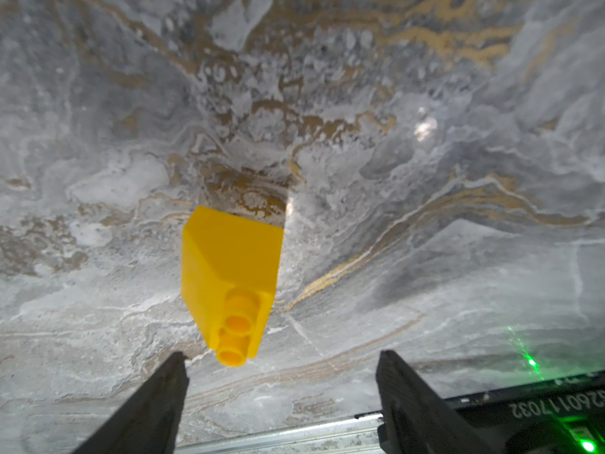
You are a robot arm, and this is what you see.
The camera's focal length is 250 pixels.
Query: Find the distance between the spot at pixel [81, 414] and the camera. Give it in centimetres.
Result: Looks like 19.8 centimetres.
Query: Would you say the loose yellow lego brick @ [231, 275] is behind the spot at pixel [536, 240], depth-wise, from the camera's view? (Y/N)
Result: N
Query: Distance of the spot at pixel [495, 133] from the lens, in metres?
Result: Roughly 0.073 metres from the viewpoint.
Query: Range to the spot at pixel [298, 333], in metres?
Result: 0.126 metres, roughly.
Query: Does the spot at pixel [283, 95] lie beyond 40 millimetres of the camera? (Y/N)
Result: Y
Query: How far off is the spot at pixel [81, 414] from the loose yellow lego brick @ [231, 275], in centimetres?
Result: About 24.5 centimetres apart.
